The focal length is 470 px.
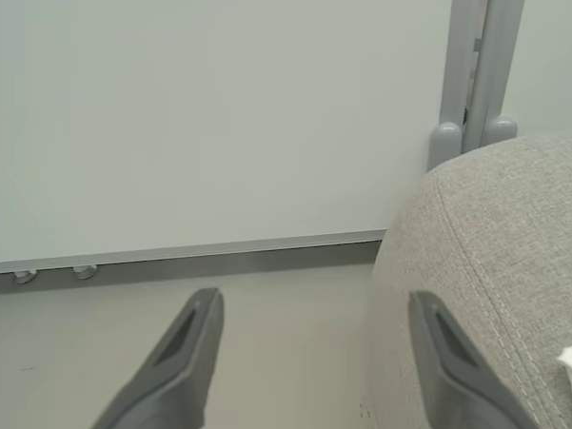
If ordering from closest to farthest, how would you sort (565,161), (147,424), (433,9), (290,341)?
(147,424), (565,161), (433,9), (290,341)

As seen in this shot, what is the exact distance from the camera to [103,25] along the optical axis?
1.871 ft

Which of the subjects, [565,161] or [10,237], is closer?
[565,161]

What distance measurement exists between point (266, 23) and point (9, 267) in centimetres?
55.4

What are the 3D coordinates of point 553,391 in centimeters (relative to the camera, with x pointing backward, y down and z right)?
(-17.7, 7.0, 10.8)

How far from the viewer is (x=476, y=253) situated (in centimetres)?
25.8

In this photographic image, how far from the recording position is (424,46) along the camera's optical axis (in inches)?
22.78

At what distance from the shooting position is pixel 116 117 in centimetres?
62.7

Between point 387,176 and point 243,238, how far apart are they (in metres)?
0.232

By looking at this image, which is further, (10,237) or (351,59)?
(10,237)

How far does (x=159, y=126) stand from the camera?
2.079 ft

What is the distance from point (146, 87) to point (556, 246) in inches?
20.12

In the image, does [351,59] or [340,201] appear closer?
[351,59]

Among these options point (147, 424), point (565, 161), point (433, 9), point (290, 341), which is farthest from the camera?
point (290, 341)

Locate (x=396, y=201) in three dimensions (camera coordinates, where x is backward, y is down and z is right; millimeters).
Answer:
(-688, -20, 158)

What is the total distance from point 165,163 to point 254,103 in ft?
0.484

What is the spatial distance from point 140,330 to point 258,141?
343 mm

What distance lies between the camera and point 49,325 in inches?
29.53

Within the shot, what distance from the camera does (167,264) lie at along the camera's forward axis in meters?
0.854

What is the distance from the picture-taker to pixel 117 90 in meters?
0.610

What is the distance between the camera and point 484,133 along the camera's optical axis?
630 mm

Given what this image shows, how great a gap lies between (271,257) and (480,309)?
624 mm

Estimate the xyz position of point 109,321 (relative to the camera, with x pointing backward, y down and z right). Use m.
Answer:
(-0.748, 0.170, -0.285)
